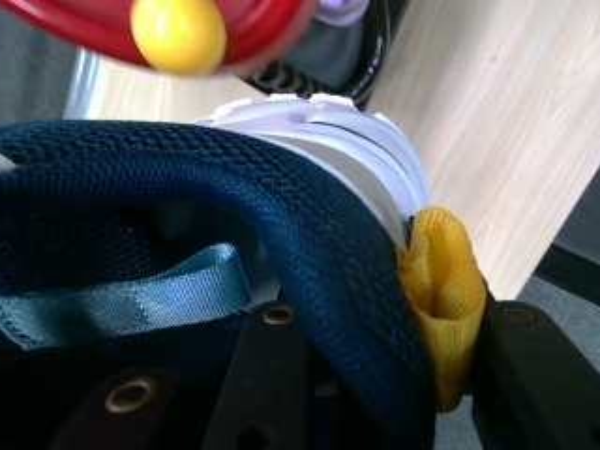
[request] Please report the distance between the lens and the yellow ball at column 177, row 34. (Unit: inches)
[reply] 5.5 in.
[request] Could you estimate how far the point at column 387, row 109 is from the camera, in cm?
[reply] 45.1 cm.
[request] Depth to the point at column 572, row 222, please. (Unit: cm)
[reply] 50.7 cm.
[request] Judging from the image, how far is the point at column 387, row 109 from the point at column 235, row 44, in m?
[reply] 0.317 m.
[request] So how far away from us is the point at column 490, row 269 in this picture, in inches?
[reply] 17.8 in.
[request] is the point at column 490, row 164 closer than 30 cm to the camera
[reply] No.
